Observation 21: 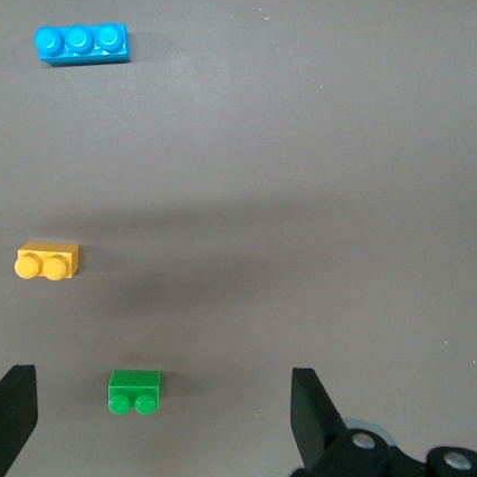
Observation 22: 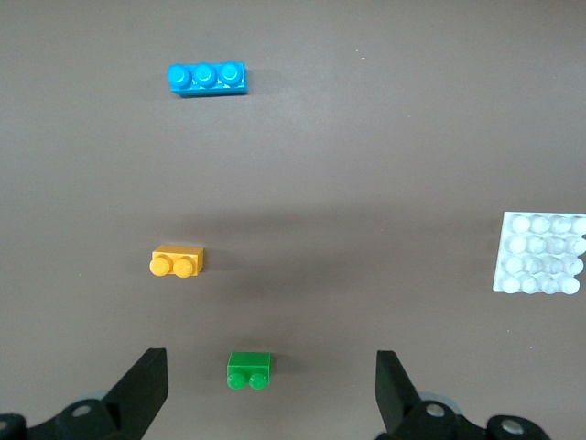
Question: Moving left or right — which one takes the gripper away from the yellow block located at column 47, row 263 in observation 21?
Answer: right

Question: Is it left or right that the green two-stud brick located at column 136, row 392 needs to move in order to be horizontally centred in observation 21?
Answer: right

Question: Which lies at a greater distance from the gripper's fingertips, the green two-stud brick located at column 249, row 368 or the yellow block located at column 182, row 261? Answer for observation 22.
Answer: the green two-stud brick

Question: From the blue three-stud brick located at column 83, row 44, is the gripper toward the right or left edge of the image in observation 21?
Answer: right

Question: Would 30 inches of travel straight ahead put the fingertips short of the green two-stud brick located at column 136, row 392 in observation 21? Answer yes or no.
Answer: no

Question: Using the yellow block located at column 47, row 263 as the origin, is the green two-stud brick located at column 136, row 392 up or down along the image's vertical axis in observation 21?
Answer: down

